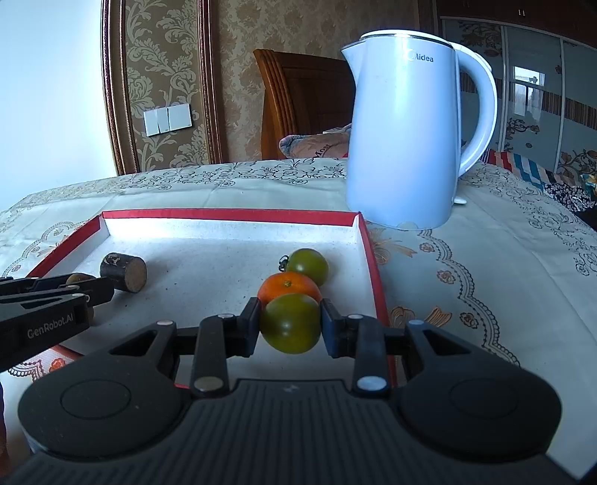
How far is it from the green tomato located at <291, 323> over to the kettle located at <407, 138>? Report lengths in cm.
They're about 24.6 centimetres apart.
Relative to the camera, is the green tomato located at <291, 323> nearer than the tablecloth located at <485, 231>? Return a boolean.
true
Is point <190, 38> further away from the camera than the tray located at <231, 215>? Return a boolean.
true
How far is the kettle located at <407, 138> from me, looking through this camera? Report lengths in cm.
Close to 27.3 centimetres.
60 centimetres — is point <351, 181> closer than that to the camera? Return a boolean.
true
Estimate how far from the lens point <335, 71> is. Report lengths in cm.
Looks like 128.5 centimetres.
